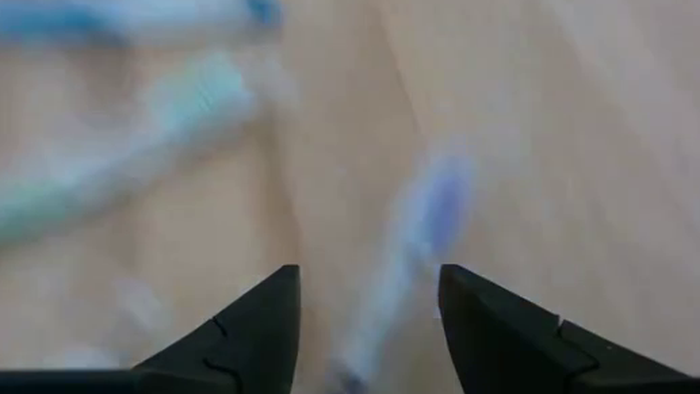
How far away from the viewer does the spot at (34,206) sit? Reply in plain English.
The depth is 5.0 inches.

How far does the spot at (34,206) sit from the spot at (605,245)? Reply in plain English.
Approximately 6.7 inches.

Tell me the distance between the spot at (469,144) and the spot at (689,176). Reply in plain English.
That's roughly 2.6 inches.

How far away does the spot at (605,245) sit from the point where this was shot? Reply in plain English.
It's 5.1 inches away.

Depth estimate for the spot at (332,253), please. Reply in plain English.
I'd say 4.9 inches.

